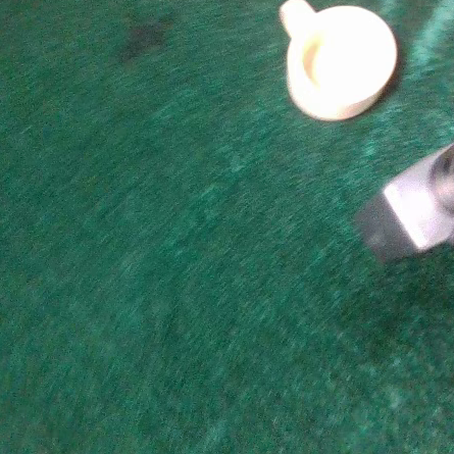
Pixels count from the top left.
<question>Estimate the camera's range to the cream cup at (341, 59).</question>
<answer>Depth: 37.6 centimeters.</answer>
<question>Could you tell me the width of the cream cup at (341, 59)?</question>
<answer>About 6.3 centimeters, judging by the image.</answer>
